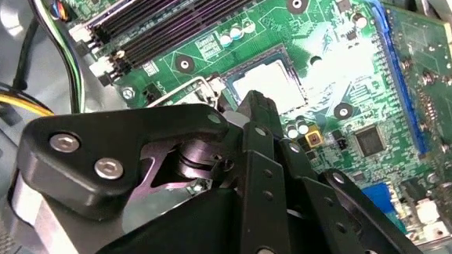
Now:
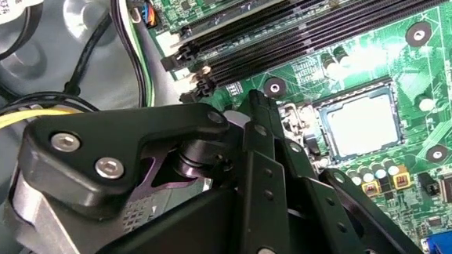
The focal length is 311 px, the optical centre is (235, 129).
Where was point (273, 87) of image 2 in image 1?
[183, 64]
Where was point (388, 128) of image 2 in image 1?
[291, 90]
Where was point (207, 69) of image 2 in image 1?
[122, 53]
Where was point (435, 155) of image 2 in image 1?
[341, 113]
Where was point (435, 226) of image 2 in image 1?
[361, 181]
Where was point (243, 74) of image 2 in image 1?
[152, 54]
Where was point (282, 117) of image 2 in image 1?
[197, 89]
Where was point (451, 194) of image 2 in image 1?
[365, 148]
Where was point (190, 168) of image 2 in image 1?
moved
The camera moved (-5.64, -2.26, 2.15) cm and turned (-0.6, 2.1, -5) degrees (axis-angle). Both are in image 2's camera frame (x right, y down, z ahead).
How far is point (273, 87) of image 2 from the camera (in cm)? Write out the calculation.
Same point in image 1: (183, 64)
Lens distortion: small
Corrected for the turn = (183, 64) rotated by (0.6, -2.1, 5) degrees = (177, 55)
Disparity in x = 177 − 273 = -96 px
Pixels from centre = 177 − 235 = -58 px
Depth = (focal length × move right − pixels from centre × move ahead) / disparity = (311 × (-5.64) − (-58) × 2.15) / (-96) = (-1754.04 − (-124.7)) / (-96) = -1629.34 / (-96) = 17.0 cm
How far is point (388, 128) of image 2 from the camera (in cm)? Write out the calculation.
Same point in image 1: (291, 90)
Lens distortion: small
Corrected for the turn = (291, 90) rotated by (0.6, -2.1, 5) degrees = (283, 91)
Disparity in x = 283 − 388 = -105 px
Pixels from centre = 283 − 235 = 48 px
Depth = (focal length × move right − pixels from centre × move ahead) / disparity = (311 × (-5.64) − 48 × 2.15) / (-105) = (-1754.04 − 103.2) / (-105) = -1857.24 / (-105) = 17.7 cm
